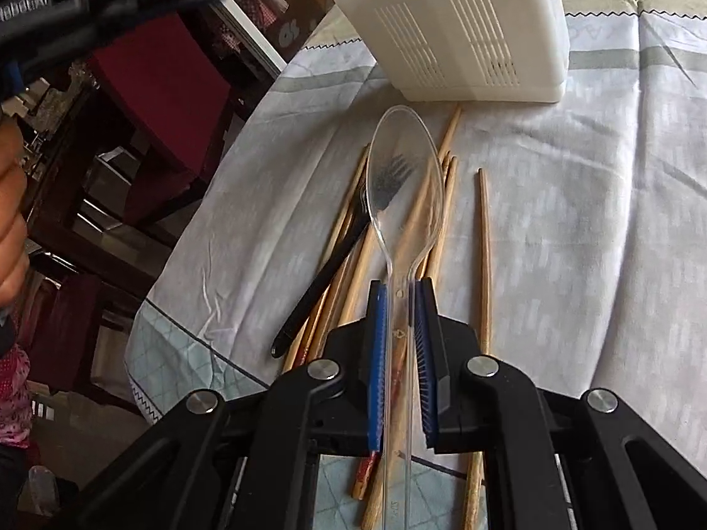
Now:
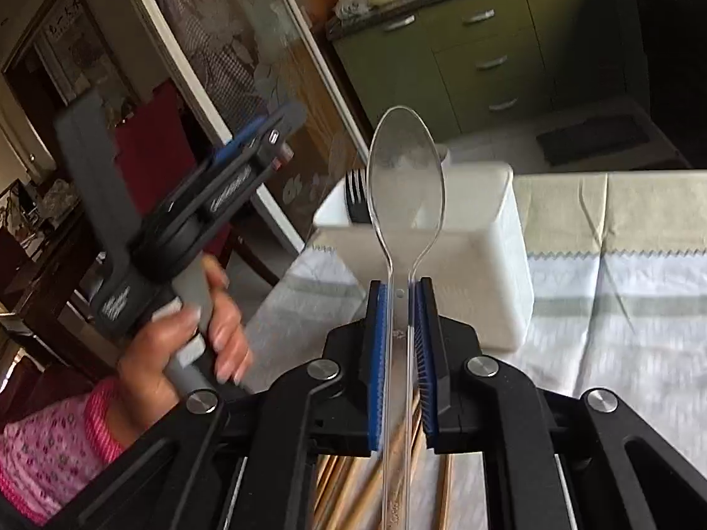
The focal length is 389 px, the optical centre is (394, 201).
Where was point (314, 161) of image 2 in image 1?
[310, 7]
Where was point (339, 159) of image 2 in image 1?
hidden
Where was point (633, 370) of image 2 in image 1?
[703, 125]
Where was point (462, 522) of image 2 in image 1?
[512, 330]
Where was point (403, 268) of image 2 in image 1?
moved
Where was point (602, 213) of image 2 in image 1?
out of view
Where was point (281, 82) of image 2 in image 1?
out of view
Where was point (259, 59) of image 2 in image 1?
out of view
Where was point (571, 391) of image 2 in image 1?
[633, 146]
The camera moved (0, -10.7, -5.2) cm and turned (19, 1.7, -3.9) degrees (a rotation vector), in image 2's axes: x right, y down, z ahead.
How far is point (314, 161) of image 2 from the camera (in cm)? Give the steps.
Match in image 1: (310, 7)
Lens distortion: too large to triangulate
Depth by eye ~ 131.3 cm
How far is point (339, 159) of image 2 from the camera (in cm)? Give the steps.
Match in image 1: hidden, so can't triangulate
Depth by eye ~ 151.3 cm
